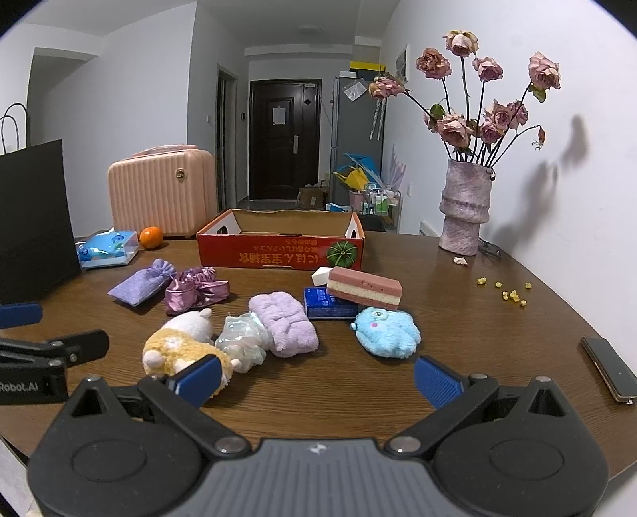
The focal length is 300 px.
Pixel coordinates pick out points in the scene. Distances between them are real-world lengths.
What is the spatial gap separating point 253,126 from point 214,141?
1468 millimetres

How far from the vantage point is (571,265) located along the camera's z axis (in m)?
0.497

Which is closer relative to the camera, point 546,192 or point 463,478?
point 463,478

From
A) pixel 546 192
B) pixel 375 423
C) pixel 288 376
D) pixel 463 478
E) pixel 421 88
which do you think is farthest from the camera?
pixel 421 88

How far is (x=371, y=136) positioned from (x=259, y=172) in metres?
2.476

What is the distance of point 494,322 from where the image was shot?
1.405 ft

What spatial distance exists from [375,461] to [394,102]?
297.0 cm

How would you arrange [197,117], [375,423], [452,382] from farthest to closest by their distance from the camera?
[197,117]
[375,423]
[452,382]

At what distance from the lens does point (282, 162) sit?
4.894 m

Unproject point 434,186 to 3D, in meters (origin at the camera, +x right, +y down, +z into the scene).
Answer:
(0.640, -0.410, 1.536)

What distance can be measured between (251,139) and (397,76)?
312.6cm

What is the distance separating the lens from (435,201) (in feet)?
4.974

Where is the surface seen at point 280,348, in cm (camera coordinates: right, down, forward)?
(-4.3, 10.0, 32.2)

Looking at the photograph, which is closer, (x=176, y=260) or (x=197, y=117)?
(x=176, y=260)

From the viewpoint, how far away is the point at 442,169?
54.85 inches

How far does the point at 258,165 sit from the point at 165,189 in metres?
4.478

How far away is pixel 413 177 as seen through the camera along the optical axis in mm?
1951

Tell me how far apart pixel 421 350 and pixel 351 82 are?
126.43 inches

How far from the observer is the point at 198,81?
2636 mm

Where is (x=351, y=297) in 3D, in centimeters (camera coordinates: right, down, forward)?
(4.4, 5.1, 39.2)

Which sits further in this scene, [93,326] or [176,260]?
[176,260]

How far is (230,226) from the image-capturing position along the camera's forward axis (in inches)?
29.05

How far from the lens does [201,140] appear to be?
2.997 meters
